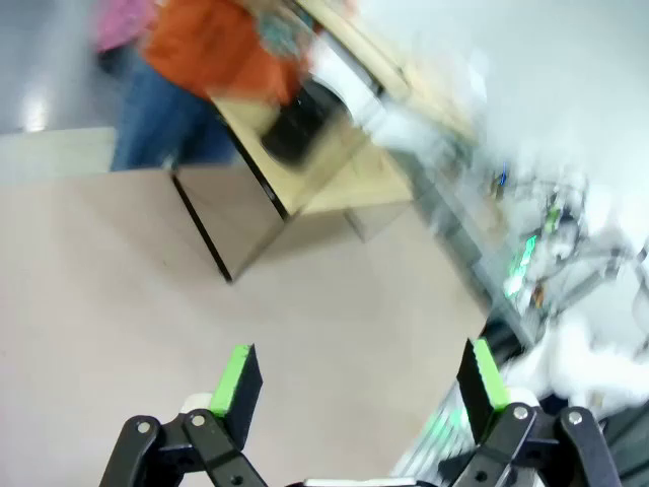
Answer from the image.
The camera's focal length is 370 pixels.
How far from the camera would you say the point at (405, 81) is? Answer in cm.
32.7cm
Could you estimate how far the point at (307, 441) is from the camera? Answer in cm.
44.4cm
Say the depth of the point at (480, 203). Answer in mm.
2204mm
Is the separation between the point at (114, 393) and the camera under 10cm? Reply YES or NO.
NO
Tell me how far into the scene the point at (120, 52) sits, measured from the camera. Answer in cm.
184.5cm
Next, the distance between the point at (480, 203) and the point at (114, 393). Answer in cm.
228.1cm
